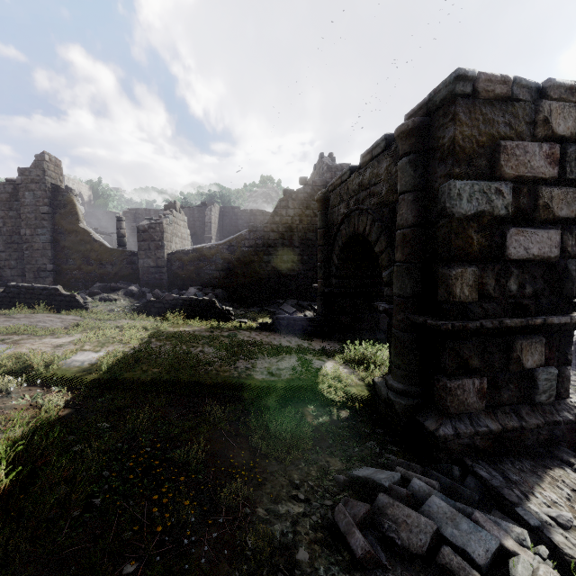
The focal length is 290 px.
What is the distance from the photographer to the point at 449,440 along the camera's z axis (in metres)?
4.59

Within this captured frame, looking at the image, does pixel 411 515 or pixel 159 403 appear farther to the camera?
pixel 159 403

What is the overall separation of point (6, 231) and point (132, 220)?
19.6 metres

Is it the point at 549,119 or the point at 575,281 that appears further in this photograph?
the point at 575,281

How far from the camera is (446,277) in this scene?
180 inches

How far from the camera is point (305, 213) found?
15.5 metres

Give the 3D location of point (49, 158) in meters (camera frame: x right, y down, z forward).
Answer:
(-11.97, -6.50, 14.48)

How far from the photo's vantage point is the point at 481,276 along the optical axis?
4.67m

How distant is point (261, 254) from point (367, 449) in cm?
1182

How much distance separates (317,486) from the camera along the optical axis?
13.0 feet

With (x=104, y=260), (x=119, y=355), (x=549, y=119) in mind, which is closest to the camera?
(x=549, y=119)

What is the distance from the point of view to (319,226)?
1073 cm

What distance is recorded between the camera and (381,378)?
21.7 feet

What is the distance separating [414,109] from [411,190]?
1.50 m

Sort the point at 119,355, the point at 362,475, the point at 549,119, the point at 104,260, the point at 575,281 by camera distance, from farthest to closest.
the point at 104,260, the point at 119,355, the point at 575,281, the point at 549,119, the point at 362,475

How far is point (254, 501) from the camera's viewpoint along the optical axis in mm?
3562

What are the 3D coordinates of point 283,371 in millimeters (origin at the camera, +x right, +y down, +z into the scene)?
(-114, 1921, 6645)

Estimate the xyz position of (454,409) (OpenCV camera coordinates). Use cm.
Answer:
(274, 201, 475)

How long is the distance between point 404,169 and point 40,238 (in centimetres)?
1711

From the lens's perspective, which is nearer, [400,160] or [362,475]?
[362,475]

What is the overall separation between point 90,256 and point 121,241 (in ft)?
9.98

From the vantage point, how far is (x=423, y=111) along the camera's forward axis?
196 inches

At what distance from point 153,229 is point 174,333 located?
8.54 metres
